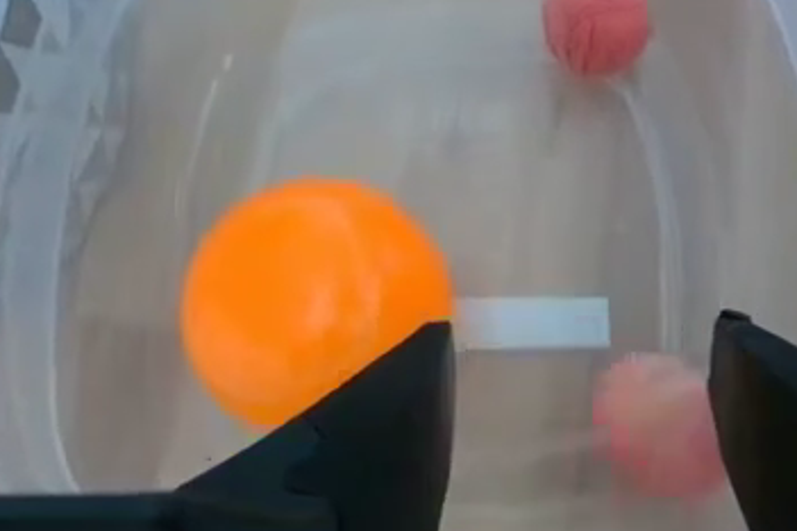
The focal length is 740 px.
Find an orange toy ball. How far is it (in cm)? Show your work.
Position in the image: (316, 298)
Endpoints: (188, 358), (412, 215)
Span in pixels = √((412 - 188)² + (358 - 215)²) = 266 px
Physical span ≈ 5.0 cm
Distance = focal length · physical span / span in pixels = 740 · 5.0 / 266 = 13.9 cm
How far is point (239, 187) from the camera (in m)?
0.195
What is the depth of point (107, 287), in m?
0.188
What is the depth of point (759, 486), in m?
0.088
